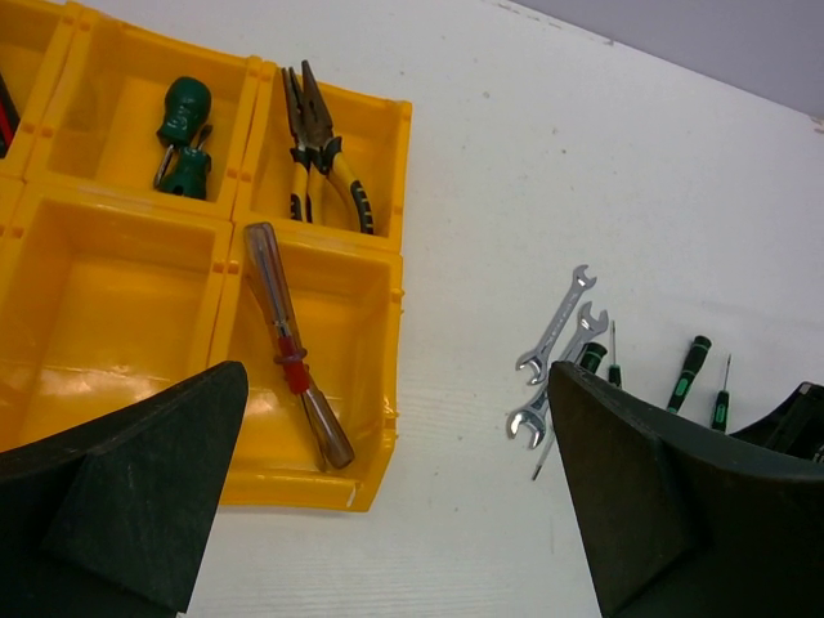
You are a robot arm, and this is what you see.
Compared with the silver wrench at (536, 357), the jaws are further to the left in the image.
Compared with the small green-handled screwdriver at (613, 367), the jaws are further to the left in the image.
